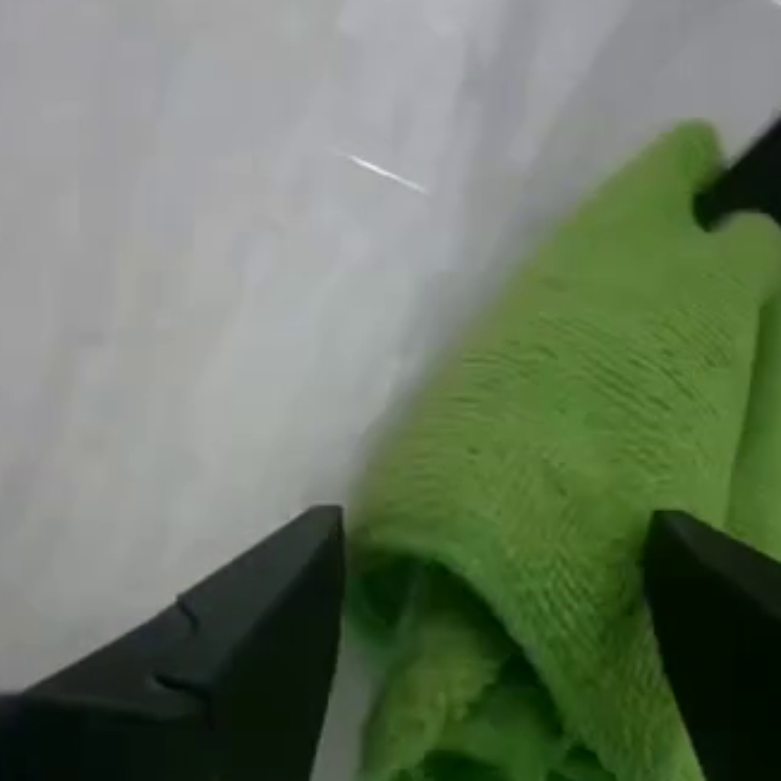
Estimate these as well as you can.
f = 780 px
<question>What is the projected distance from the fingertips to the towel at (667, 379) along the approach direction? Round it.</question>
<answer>0.03m</answer>
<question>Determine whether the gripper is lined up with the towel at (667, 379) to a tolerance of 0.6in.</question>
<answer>no</answer>
